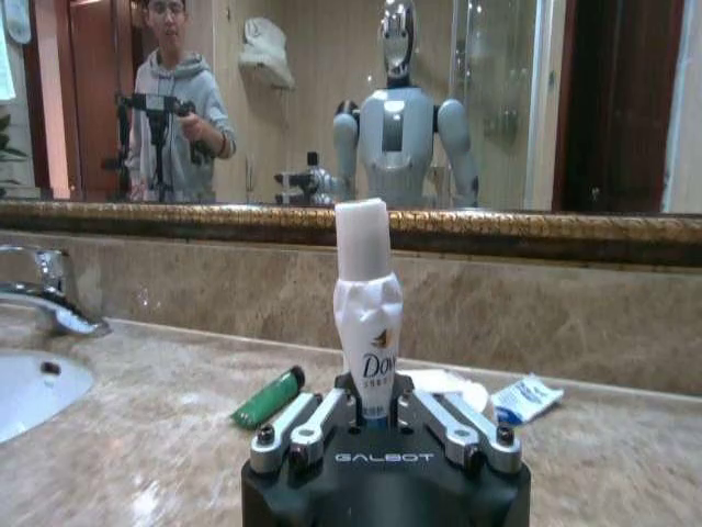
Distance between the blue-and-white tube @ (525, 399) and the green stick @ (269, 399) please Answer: 12.5 inches
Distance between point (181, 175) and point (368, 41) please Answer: 60.2 inches
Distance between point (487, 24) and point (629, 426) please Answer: 73.6 inches
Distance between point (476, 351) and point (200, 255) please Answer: 19.3 inches
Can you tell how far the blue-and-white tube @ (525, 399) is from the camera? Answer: 17.4 inches
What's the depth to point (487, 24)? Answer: 73.3 inches
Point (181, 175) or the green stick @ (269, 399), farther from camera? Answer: point (181, 175)
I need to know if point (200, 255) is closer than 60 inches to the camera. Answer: yes
